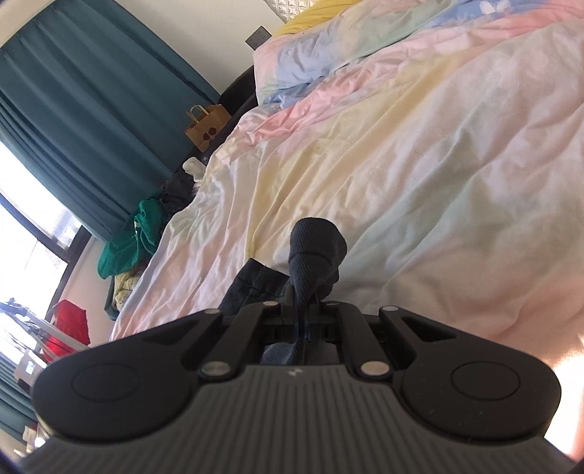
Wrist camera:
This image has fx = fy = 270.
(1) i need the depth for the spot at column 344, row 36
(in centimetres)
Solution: approximately 54.9 centimetres
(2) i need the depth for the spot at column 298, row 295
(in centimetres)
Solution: approximately 11.1 centimetres
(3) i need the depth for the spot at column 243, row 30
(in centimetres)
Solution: approximately 120.9 centimetres
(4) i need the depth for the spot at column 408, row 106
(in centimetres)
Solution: approximately 29.3 centimetres
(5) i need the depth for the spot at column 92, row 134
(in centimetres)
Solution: approximately 126.4 centimetres
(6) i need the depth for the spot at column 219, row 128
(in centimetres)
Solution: approximately 150.2 centimetres
